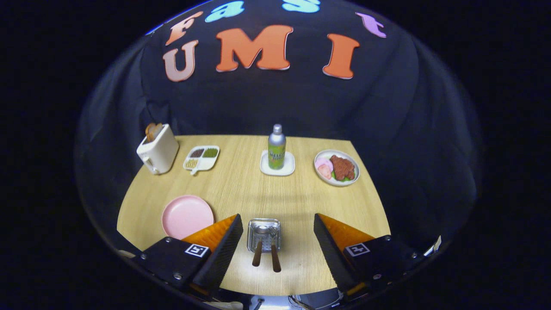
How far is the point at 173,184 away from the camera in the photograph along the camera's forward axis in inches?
17.87

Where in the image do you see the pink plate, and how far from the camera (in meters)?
[187,215], 0.361 meters

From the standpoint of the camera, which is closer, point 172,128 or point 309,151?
point 309,151

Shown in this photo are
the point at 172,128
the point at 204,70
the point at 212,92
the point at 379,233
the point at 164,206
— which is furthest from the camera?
the point at 172,128

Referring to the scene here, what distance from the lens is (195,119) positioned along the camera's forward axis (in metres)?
0.766

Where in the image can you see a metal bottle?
(277, 146)

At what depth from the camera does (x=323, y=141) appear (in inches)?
28.25

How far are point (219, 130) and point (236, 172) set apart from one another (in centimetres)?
44.6

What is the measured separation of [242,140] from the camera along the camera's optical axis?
0.693 metres

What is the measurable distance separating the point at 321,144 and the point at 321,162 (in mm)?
186

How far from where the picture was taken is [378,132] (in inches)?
27.40

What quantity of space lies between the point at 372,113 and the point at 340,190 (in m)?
0.543

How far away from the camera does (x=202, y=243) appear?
0.075 meters

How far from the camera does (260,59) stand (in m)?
0.476

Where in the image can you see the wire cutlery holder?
[263, 235]

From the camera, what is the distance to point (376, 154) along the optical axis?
805 millimetres

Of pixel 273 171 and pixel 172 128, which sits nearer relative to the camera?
pixel 273 171

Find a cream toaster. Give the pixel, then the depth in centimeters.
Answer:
(158, 149), 41.7 centimeters

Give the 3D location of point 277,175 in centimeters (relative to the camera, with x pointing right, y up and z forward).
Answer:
(-0.6, -6.3, 52.5)

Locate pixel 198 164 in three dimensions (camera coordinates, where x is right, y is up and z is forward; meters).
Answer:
(-0.340, -0.019, 0.528)

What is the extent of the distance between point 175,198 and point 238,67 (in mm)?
688
